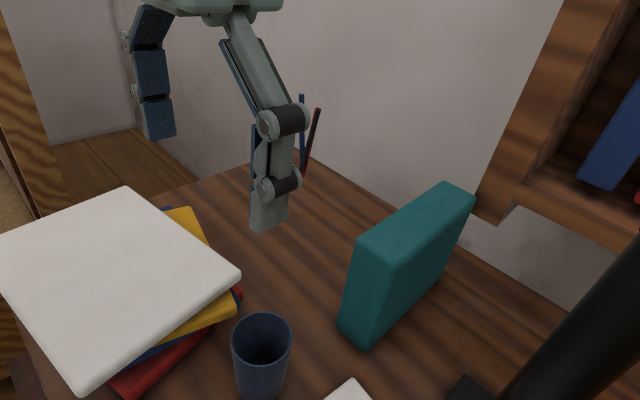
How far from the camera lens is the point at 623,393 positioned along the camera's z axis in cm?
49.4

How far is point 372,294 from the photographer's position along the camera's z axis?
43.4 centimetres

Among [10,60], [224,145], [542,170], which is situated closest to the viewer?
[542,170]

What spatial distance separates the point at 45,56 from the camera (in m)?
1.96

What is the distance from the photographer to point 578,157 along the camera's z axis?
58.3 centimetres

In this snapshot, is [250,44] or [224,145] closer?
[250,44]

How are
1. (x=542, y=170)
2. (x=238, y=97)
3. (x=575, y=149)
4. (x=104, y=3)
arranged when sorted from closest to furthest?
1. (x=542, y=170)
2. (x=575, y=149)
3. (x=238, y=97)
4. (x=104, y=3)

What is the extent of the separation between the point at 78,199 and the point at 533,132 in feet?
6.73

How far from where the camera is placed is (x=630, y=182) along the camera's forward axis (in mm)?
532

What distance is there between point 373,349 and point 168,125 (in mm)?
397

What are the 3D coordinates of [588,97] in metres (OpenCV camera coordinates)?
(0.414, -0.158, 0.546)

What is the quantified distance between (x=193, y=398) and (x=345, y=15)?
973 millimetres

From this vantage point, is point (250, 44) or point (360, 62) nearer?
point (250, 44)

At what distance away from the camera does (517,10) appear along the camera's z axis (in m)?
0.71

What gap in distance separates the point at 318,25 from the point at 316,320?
0.89m

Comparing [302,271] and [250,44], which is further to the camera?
[302,271]

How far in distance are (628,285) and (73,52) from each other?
260.2 cm

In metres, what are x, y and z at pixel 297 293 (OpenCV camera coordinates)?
(-0.036, 0.150, 0.566)

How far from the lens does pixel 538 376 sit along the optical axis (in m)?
0.30

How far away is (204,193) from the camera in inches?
29.43

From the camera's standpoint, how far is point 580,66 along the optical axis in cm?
39.7

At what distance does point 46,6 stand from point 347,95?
185.0 centimetres

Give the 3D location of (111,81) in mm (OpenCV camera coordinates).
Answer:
(-1333, -758, 2263)
